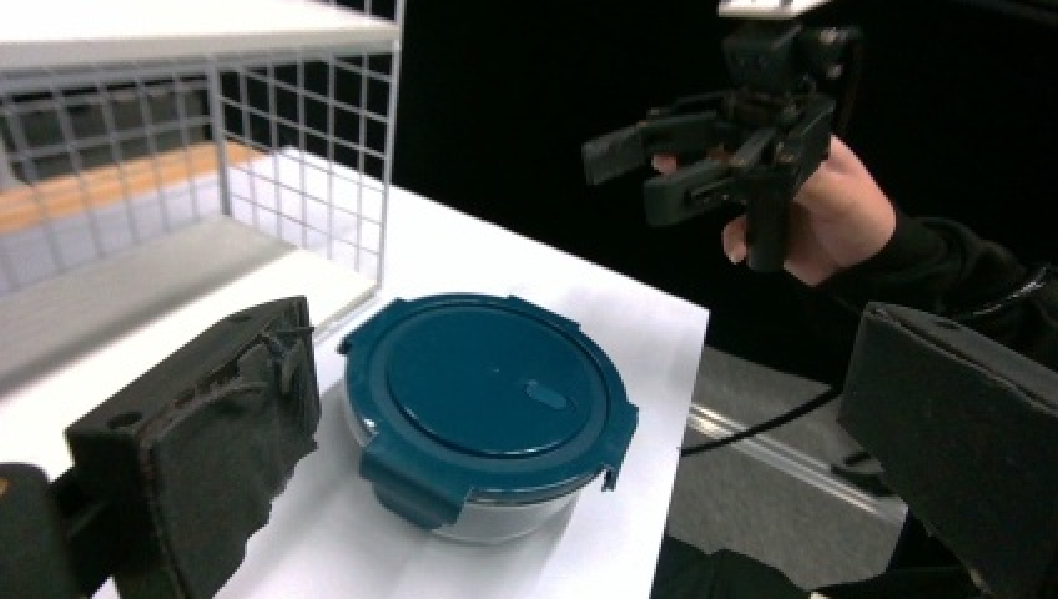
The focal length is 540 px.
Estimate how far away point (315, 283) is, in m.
0.402
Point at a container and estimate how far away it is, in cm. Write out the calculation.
Position in the image: (485, 408)
Endpoints: (354, 434), (623, 395)
Apparent span = sqrt((623 - 354)^2 + (434 - 395)^2) = 272 px
Actual span ≈ 13.9 cm
Depth = focal length * actual span / apparent span = 540 * 13.9 / 272 = 27.6 cm
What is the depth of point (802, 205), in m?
0.361
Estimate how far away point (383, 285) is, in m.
0.444
